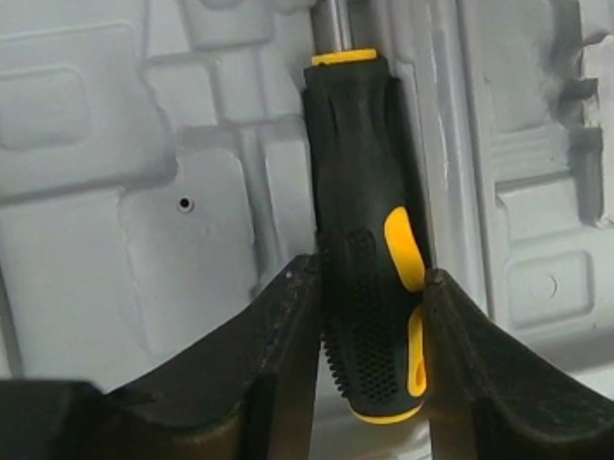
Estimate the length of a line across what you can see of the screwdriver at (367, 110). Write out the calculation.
True span ≈ 2.1 cm
Opposite edges: (304, 116), (403, 107)
Span in the image = √((403 − 304)² + (116 − 107)²) = 99 px
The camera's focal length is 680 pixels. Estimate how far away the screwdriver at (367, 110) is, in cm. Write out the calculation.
Distance = focal length × true span ÷ span in the image = 680 × 2.1 ÷ 99 = 14.4 cm
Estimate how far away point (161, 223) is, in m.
0.148
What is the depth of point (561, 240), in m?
0.178
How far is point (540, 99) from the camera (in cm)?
17.1
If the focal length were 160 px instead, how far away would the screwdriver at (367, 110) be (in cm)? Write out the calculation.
Distance = focal length × true span ÷ span in the image = 160 × 2.1 ÷ 99 = 3.4 cm
